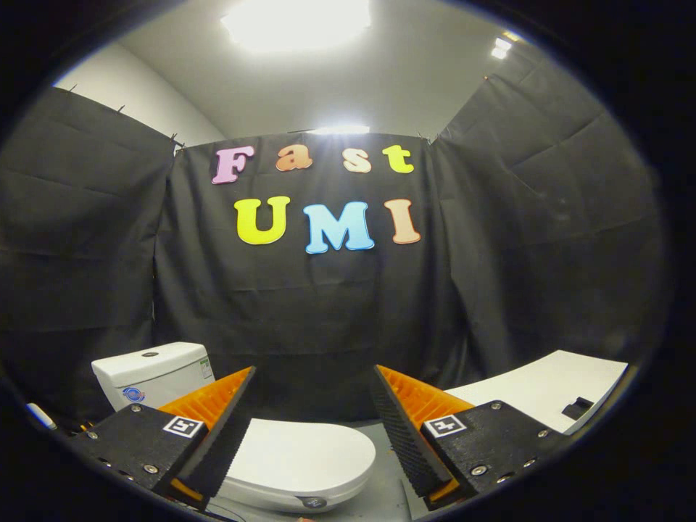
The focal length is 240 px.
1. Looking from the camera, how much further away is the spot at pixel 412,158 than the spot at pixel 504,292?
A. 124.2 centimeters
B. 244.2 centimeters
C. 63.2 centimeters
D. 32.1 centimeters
C.
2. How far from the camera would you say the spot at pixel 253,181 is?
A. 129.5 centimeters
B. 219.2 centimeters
A.
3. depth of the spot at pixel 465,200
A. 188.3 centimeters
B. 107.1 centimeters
B.
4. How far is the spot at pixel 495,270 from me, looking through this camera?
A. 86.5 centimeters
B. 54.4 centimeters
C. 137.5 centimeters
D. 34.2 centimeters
A.
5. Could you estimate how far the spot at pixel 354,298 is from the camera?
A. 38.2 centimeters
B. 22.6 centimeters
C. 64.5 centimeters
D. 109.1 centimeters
D.
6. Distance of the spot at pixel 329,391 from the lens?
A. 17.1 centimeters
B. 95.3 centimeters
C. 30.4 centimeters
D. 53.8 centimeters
B.
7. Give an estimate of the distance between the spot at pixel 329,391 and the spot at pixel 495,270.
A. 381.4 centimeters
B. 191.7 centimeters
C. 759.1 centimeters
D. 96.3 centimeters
D.
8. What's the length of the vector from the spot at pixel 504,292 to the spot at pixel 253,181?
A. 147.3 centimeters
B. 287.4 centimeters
A.
